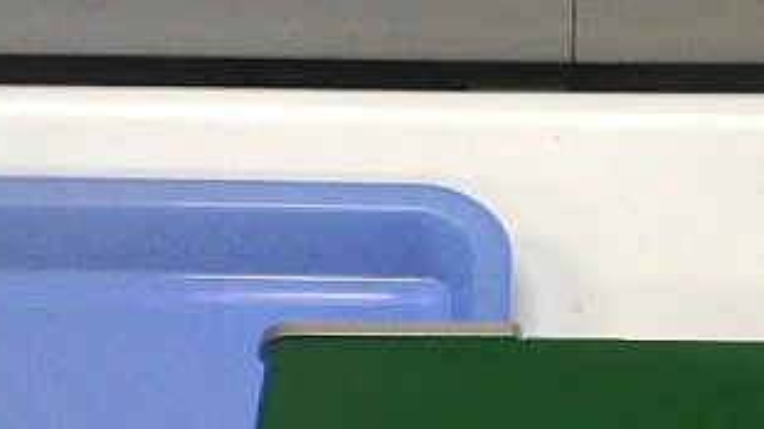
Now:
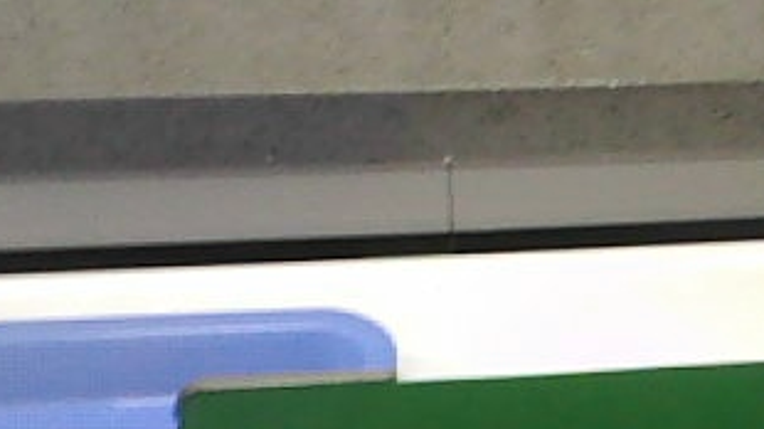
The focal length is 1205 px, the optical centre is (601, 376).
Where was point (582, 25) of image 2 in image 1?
out of view
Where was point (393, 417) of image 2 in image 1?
[503, 384]
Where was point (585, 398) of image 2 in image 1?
[742, 375]
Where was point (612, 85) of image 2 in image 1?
out of view
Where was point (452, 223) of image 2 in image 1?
[576, 54]
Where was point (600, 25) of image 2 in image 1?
out of view
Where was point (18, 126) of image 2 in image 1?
out of view
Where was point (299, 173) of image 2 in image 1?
out of view
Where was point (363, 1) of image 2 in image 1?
out of view
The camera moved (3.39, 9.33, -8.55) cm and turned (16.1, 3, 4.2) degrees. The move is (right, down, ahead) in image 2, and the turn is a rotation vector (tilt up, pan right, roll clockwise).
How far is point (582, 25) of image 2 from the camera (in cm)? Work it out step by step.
Match in image 1: out of view, so can't triangulate
Depth by eye ≈ 62.5 cm
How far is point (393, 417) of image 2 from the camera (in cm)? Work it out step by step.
Match in image 1: (503, 384)
Lens distortion: small
With the camera's turn undone = (503, 384) rotated by (-16.1, -3, -4.2) degrees = (447, 743)
Parallax in y = 743 - 417 = 326 px
Pixels from centre = 743 - 376 = 367 px
Depth = (focal length · move down - pixels from centre · move ahead) / parallax = (1205 · 9.33 - 367 · (-8.55)) / 326 = (11242.65 - (-3137.85)) / 326 = 14380.5 / 326 = 44.1 cm
